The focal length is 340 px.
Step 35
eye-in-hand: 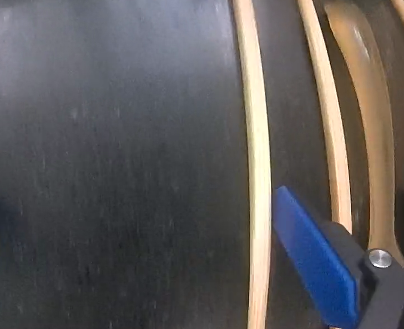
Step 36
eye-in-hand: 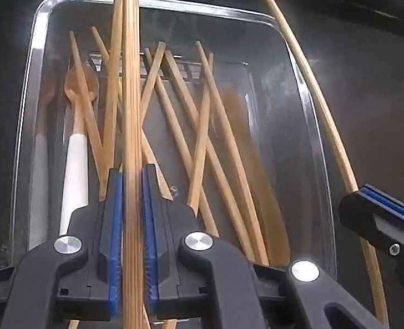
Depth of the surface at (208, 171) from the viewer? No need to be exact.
Estimated at 25 cm.
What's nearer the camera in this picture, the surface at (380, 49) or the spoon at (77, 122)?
Pretty sure it's the spoon at (77, 122).
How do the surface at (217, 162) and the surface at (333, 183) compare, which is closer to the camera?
That's the surface at (217, 162).
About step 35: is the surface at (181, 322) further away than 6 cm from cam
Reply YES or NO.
YES.
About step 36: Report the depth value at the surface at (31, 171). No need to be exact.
I'd say 17 cm.
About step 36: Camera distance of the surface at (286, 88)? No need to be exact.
Looks like 27 cm.
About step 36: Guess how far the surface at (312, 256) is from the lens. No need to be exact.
Its depth is about 24 cm.
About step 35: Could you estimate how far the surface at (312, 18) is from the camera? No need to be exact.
Maybe 13 cm.
